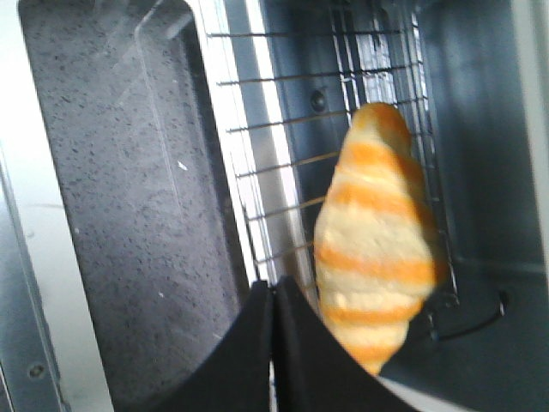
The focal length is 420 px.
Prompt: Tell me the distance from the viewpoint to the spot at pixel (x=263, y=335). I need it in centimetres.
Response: 8.4 cm

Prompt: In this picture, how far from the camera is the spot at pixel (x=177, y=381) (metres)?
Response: 0.266 m

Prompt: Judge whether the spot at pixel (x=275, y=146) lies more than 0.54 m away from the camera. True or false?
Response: false

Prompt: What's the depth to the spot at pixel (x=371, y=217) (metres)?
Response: 0.244 m

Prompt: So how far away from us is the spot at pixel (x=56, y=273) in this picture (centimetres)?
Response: 21.7 cm

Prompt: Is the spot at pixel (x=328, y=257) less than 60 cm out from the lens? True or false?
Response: true

